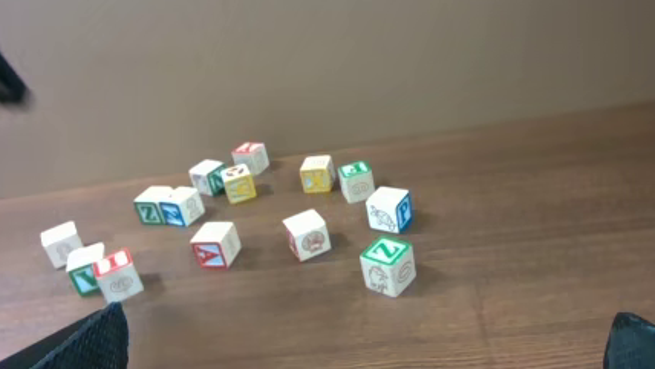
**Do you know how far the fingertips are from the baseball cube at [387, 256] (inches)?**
11.1

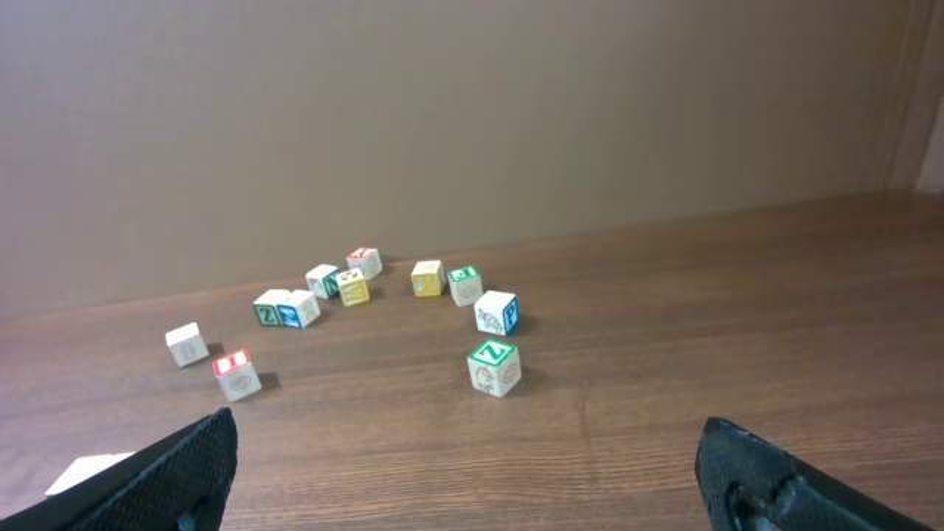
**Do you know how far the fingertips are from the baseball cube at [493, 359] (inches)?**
11.0

